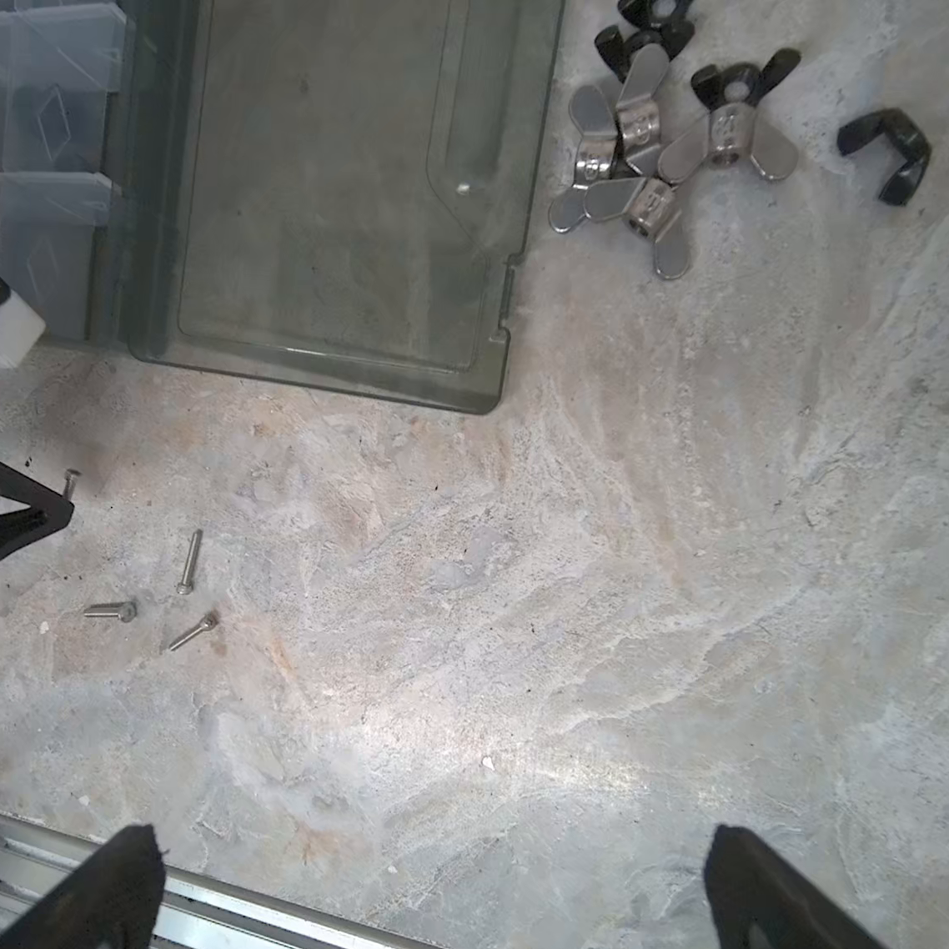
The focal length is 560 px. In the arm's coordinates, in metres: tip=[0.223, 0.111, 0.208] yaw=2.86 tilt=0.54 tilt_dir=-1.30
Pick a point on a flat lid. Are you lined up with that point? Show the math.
Flat lid: pixel (334, 173)
Spot straight below the gripper: (543, 632)
Error right in the image ~ -0.111 m
Error up in the image ~ 0.229 m
Image right, in the arm's axes = (cos(yaw), sin(yaw)) = (cos(2.86), sin(2.86)) = (-0.961, 0.278)
Image up, in the arm's axes = (-sin(yaw), cos(yaw)) = (-0.278, -0.961)
Move = error right * image right + error up * image up = -0.111 * (-0.961, 0.278) + 0.229 * (-0.278, -0.961) = (0.043, -0.251) m
New position = tip + move = (0.223, 0.111) + (0.043, -0.251) = (0.266, -0.140) m
Distance to move = sqrt(0.043**2 + (-0.251)**2) = 0.255 m
Lined up (within 0.02 m)? 0.255 >= 0.02, so no
